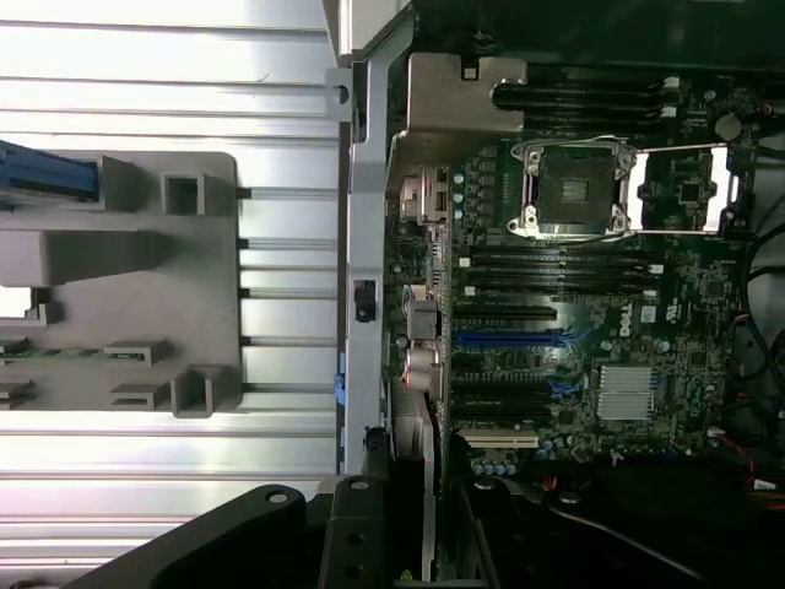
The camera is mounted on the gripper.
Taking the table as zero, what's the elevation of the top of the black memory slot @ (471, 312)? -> 21 millimetres
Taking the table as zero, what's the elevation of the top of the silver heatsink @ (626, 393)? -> 23 millimetres
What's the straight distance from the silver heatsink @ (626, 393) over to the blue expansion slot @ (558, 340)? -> 71 millimetres
